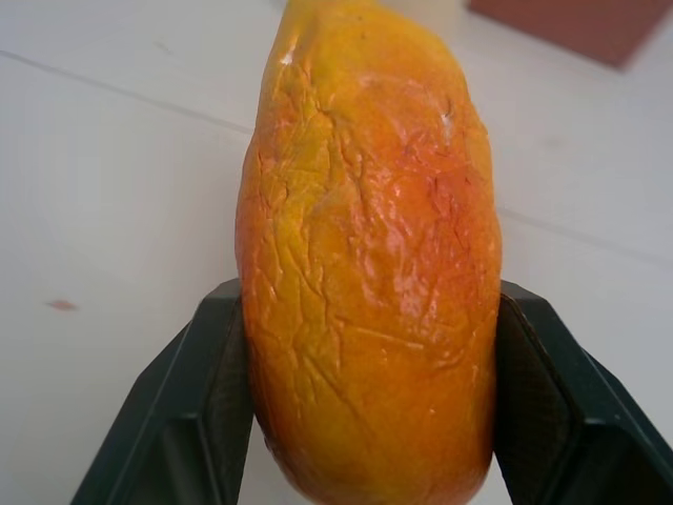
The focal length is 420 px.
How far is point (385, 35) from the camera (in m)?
0.077
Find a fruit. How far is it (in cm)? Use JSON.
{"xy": [368, 263], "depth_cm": 6.1}
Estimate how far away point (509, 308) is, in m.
0.071
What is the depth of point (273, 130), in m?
0.074
